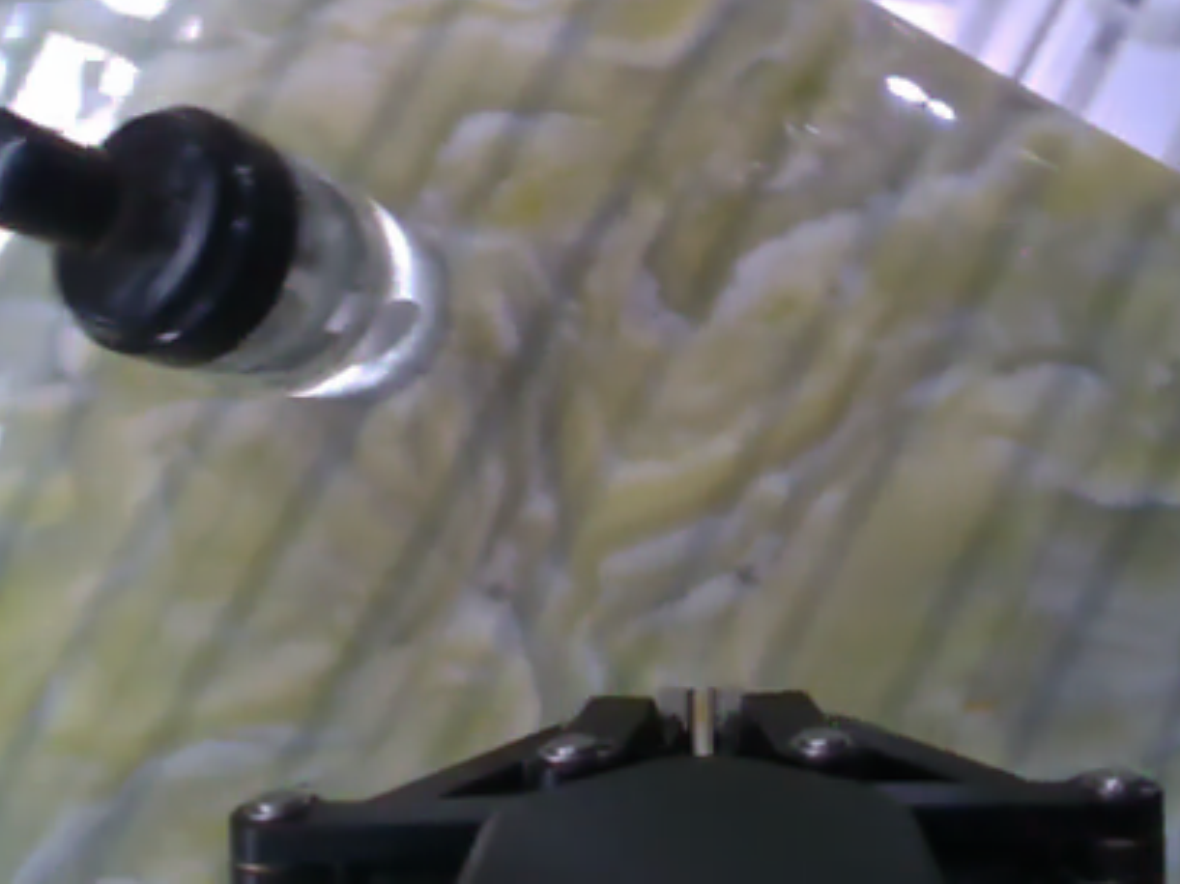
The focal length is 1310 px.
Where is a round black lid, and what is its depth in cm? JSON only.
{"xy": [163, 213], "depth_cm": 31.0}
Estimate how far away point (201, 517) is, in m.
0.429
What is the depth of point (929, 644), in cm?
42.6
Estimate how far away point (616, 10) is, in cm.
44.1
